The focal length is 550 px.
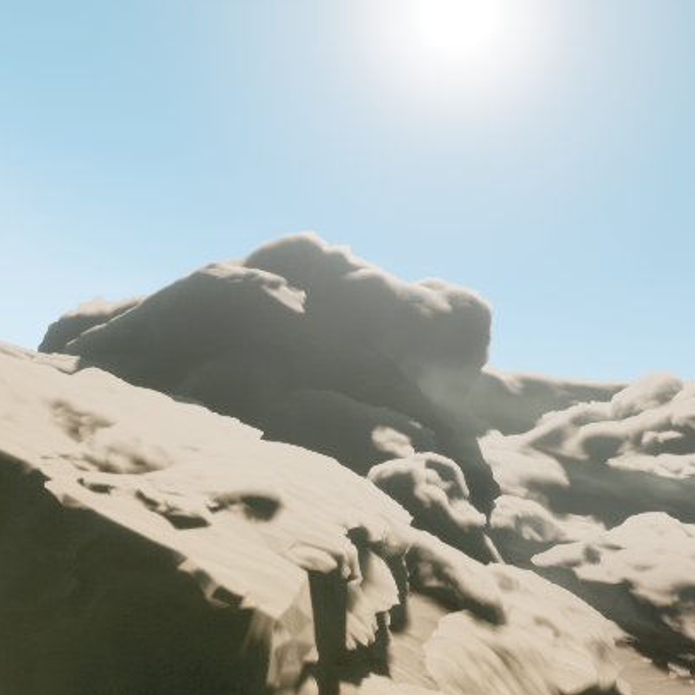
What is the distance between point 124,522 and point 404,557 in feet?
60.3

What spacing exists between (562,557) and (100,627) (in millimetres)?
43843

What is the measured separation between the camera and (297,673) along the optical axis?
1616 cm

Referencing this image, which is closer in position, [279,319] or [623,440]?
[279,319]

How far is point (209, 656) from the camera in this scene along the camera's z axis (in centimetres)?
1453

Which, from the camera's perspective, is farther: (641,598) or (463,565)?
(641,598)

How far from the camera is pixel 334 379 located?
2388 inches

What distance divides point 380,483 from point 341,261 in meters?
43.0

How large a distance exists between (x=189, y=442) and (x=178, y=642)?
453 inches

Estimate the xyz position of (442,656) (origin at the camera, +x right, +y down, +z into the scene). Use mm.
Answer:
(3897, 13150, 24100)

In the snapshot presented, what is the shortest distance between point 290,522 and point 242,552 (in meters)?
3.39

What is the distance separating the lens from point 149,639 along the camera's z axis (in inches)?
577

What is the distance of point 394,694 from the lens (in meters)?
19.4

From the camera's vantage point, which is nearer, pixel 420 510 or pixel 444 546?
pixel 444 546

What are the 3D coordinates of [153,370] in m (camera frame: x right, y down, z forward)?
(-19.46, 2.36, 52.84)

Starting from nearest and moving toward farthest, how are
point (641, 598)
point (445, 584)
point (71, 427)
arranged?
1. point (71, 427)
2. point (445, 584)
3. point (641, 598)

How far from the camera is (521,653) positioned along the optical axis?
26.5 meters

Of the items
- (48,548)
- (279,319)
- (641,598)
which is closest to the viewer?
(48,548)

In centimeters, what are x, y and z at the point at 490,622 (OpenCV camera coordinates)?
(676, 1334, 2768)

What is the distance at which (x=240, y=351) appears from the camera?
181ft

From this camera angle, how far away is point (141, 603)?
15166mm

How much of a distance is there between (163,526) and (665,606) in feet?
122

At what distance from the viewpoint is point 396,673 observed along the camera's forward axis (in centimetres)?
2125
